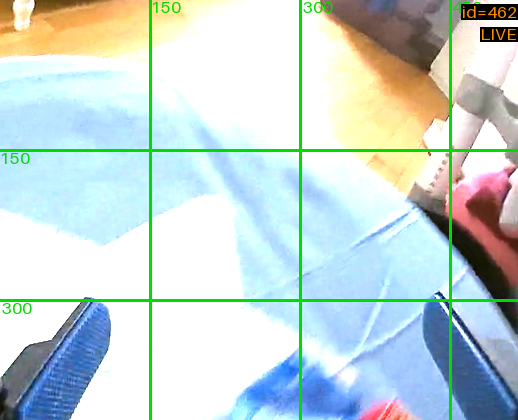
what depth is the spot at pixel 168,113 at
26.8 cm

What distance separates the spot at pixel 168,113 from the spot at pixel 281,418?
20.4 cm

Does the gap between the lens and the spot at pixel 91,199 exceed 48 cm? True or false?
false

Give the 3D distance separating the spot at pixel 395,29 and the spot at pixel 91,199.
264.8 cm

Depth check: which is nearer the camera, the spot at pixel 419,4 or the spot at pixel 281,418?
the spot at pixel 281,418

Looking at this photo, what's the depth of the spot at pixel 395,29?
237.0 cm

